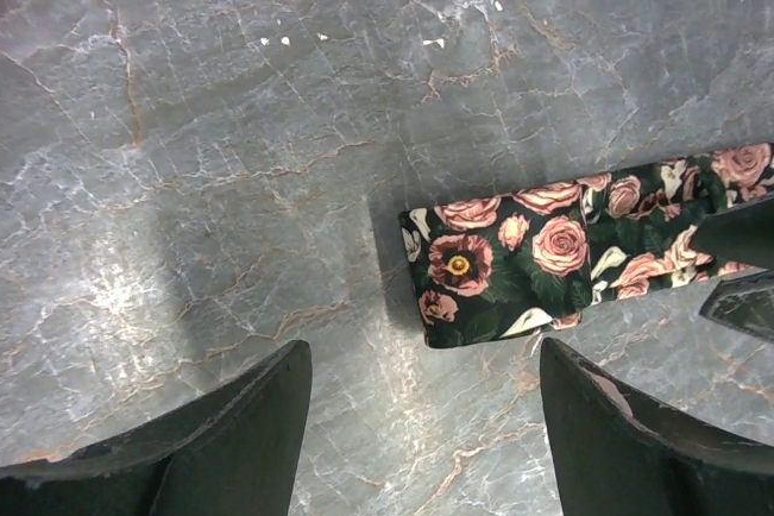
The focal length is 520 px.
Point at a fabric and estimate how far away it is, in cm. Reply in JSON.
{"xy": [532, 255], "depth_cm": 18.0}
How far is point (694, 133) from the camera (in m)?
0.262
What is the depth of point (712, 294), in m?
0.163
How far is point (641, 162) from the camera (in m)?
0.251
